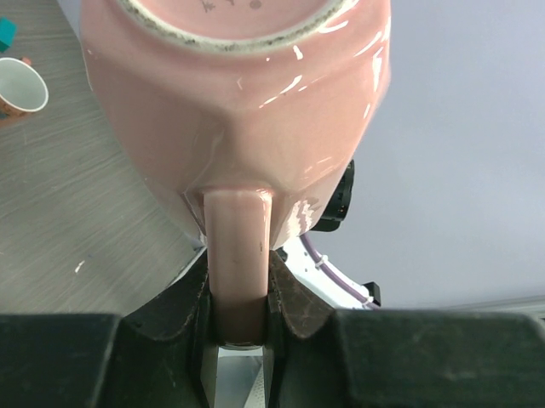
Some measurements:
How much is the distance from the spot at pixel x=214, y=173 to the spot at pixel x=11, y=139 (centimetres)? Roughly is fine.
65 centimetres.
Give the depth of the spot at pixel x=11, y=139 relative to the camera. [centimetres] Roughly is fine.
57 centimetres.
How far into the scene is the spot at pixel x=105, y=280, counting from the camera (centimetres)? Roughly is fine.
66 centimetres.
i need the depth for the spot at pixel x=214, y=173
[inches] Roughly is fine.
3 inches.
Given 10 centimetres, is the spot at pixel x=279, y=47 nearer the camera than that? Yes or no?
Yes.
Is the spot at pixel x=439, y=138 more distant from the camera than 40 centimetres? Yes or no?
Yes.
